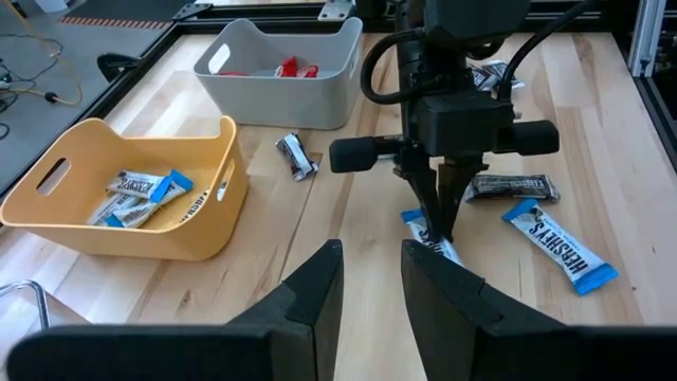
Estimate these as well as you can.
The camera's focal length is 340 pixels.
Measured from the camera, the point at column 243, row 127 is 463 mm away.
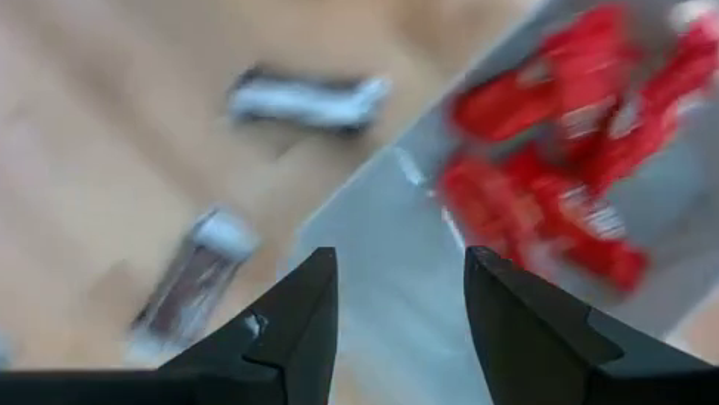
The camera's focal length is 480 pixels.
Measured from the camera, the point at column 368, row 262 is 238 mm away.
